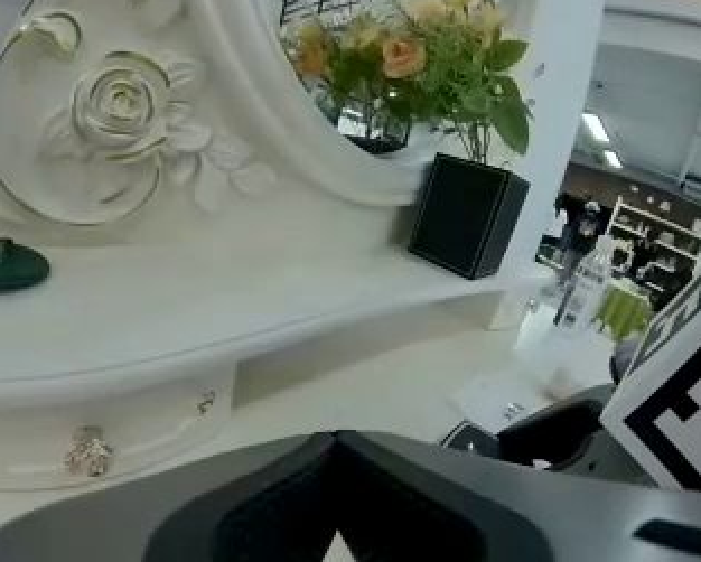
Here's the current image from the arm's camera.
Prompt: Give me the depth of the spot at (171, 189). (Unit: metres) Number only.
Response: 0.219

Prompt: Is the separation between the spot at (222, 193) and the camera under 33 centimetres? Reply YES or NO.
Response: YES

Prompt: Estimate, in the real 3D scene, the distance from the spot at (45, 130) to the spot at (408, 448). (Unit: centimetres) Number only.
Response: 24.7

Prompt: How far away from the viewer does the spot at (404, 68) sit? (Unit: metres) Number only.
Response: 0.244

